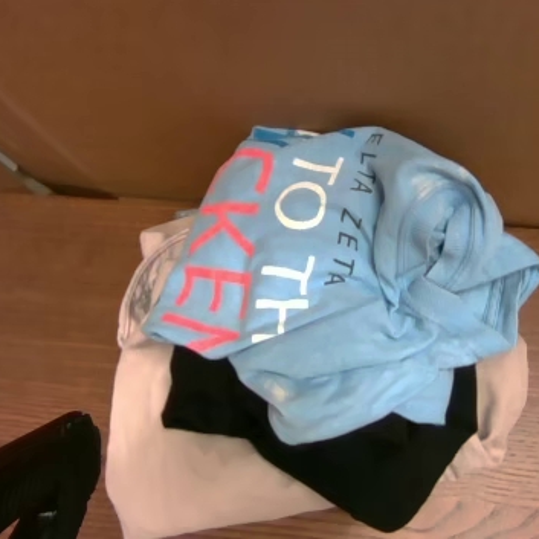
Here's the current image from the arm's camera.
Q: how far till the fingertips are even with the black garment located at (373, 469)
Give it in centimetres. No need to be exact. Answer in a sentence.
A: In the pointing direction, the distance still to close between the jaws and the black garment located at (373, 469) is 16 cm.
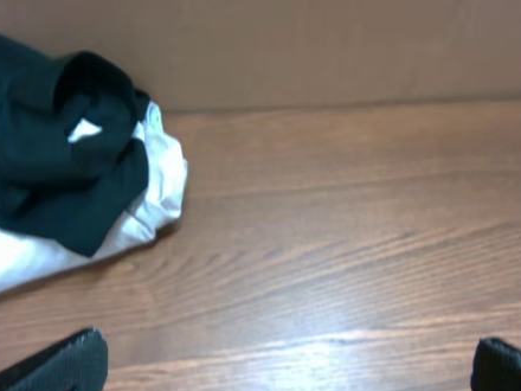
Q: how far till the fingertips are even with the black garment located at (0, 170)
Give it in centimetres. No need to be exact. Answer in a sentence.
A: In the pointing direction, the distance still to close between the jaws and the black garment located at (0, 170) is 27 cm.
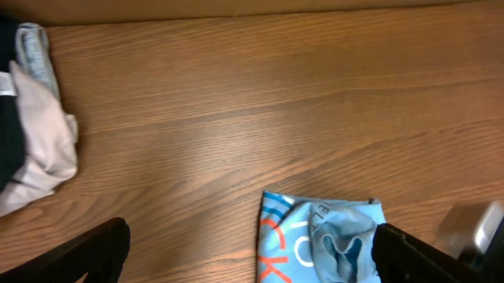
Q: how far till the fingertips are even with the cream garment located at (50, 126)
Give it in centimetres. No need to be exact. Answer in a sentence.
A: In the pointing direction, the distance still to close between the jaws and the cream garment located at (50, 126) is 19 cm.
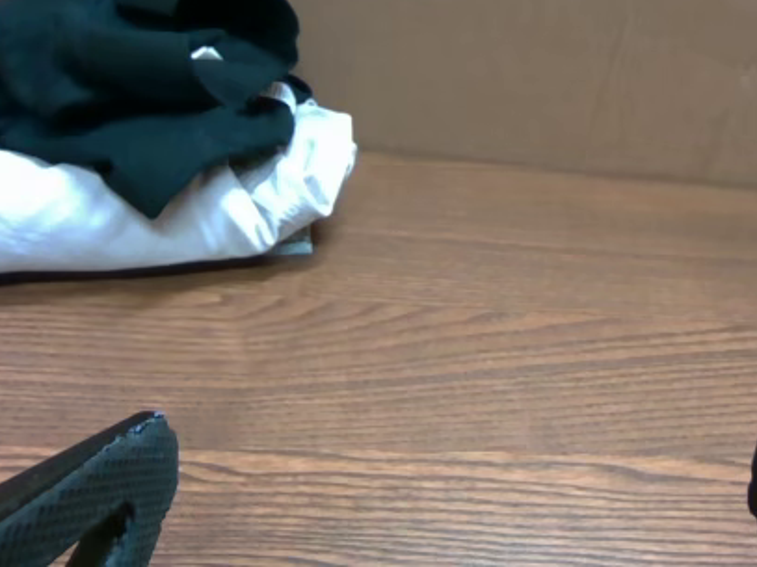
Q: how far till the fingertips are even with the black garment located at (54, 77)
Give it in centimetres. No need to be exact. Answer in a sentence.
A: In the pointing direction, the distance still to close between the jaws and the black garment located at (54, 77) is 27 cm.
